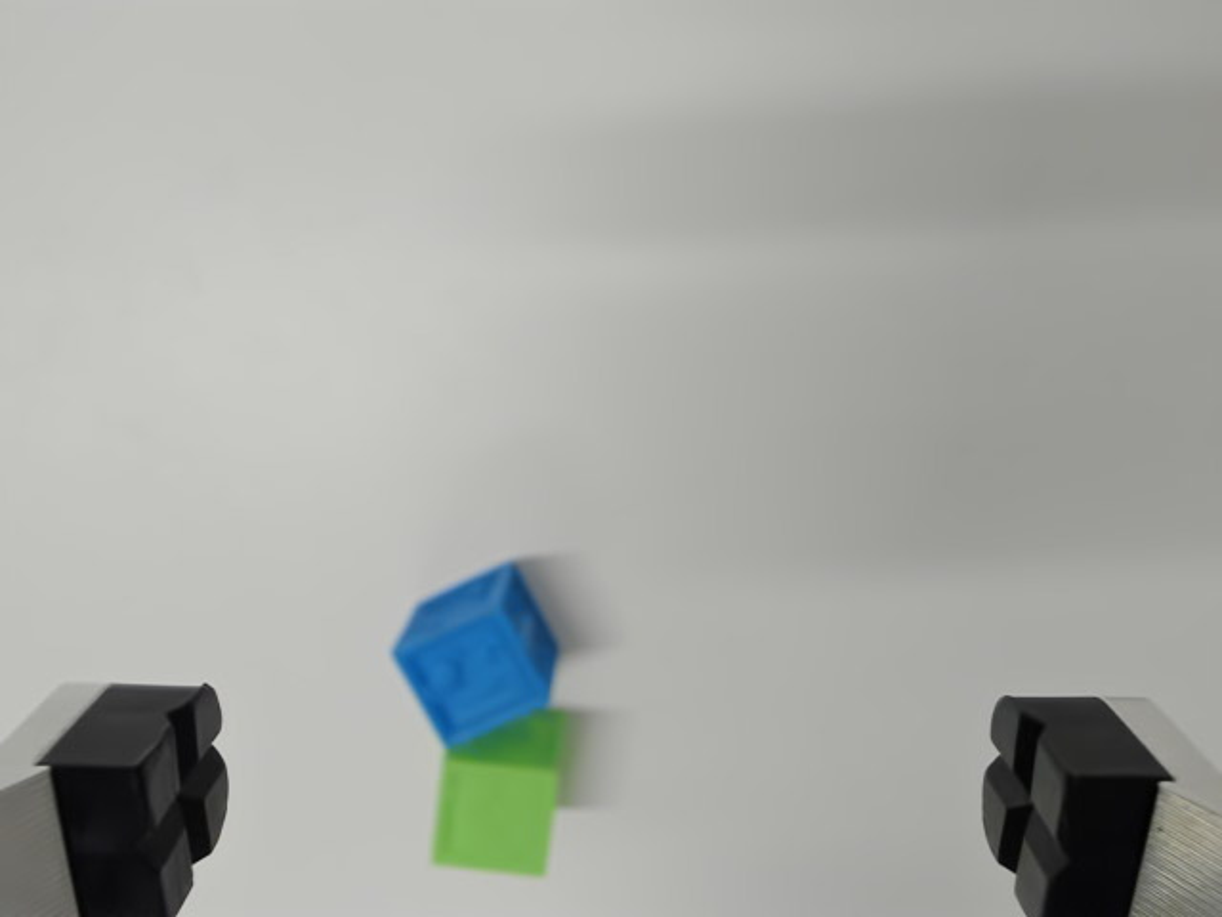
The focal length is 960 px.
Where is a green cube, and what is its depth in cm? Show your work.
Pixel: (503, 778)
Edge pixels: (443, 781), (557, 794)
Size in pixels = √((557 − 443)² + (794 − 781)²) = 115 px
True size ≈ 5.2 cm
Distance = focal length × true size ÷ size in pixels = 960 × 5.2 ÷ 115 = 43.4 cm
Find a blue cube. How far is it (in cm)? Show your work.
Pixel: (478, 644)
Edge pixels: (445, 590), (511, 721)
Size in pixels = √((511 − 445)² + (721 − 590)²) = 147 px
True size ≈ 7.0 cm
Distance = focal length × true size ÷ size in pixels = 960 × 7.0 ÷ 147 = 45.7 cm
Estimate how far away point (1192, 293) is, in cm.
43.6
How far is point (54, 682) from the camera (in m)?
0.487
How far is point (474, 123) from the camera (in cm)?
42.1
